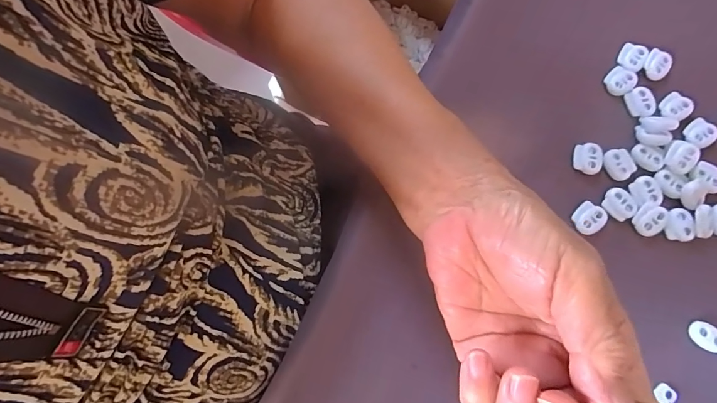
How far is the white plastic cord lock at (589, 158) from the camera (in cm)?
28.4
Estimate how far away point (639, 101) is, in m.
0.29
